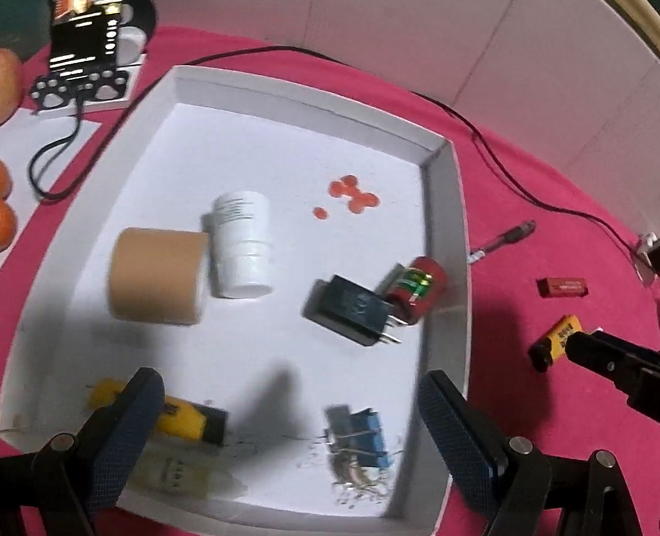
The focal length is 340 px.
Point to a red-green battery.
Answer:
[420,289]

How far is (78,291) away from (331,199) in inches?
7.65

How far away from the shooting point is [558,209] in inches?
13.90

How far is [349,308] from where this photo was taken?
0.202 metres

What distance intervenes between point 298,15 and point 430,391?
390 millimetres

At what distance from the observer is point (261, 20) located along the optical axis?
316 mm

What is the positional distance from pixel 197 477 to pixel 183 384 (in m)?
0.056

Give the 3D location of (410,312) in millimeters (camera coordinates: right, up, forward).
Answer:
(51, -28, 212)

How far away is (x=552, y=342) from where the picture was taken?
0.251 metres

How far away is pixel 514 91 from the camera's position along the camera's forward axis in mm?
328

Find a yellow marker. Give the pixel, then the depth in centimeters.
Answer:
(185, 419), 15.4 centimeters

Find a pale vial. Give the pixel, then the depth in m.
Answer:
(176, 474), 0.139 m

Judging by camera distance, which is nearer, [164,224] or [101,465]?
[101,465]

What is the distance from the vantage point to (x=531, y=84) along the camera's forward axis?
0.312m

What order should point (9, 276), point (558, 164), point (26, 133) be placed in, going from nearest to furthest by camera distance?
point (9, 276) → point (26, 133) → point (558, 164)

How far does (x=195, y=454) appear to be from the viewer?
0.161m

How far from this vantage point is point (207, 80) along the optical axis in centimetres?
24.8

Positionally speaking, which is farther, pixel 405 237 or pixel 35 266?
pixel 405 237

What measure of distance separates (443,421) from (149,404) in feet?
0.294

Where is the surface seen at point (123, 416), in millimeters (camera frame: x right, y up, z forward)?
(-54, -39, 72)
